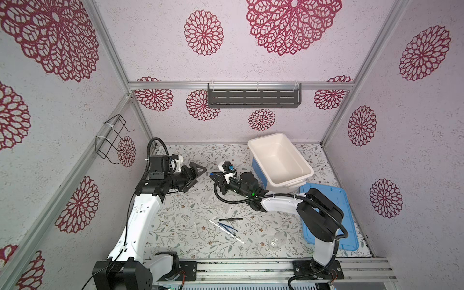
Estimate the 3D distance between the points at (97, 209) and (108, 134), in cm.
32.2
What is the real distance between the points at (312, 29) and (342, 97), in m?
0.433
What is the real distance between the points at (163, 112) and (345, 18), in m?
0.991
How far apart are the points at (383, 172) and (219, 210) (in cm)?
78.1
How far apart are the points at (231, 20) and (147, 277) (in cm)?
94.3
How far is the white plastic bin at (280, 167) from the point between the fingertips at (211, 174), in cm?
49.4
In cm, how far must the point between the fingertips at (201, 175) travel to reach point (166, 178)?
17.5
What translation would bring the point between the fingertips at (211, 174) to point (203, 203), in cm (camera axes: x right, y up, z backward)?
-5.6, -16.4, -13.7
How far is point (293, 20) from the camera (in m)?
0.751
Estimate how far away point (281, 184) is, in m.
0.840
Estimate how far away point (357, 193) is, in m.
0.967
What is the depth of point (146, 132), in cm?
117.2
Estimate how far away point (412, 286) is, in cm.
67.6
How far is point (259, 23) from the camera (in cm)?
75.7
